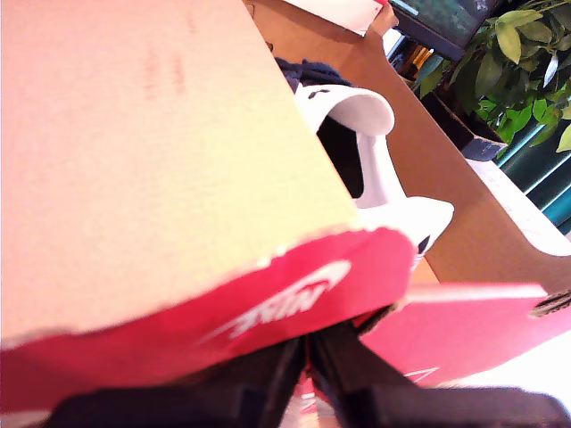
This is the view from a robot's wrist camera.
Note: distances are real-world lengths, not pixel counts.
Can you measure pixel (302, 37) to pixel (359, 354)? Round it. around 0.37 m
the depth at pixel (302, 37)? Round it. around 0.40 m
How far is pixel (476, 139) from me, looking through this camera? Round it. around 0.61 m
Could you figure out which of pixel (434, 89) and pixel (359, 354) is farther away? pixel (434, 89)
